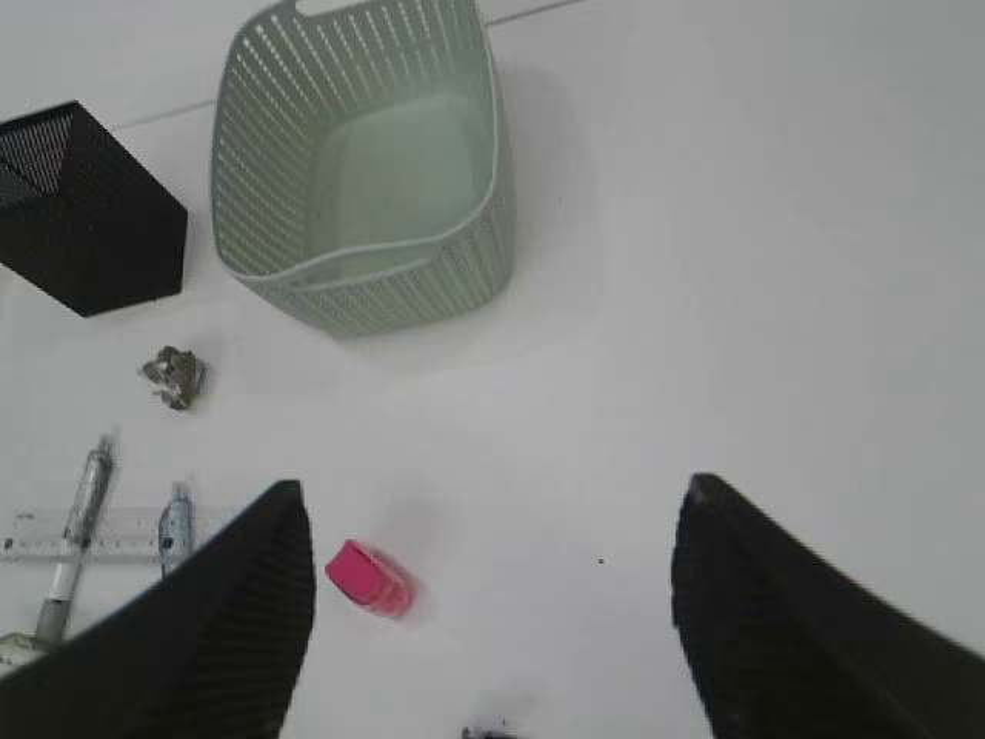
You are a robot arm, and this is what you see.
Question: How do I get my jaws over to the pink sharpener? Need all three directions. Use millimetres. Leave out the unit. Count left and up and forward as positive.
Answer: [50, -164, 168]

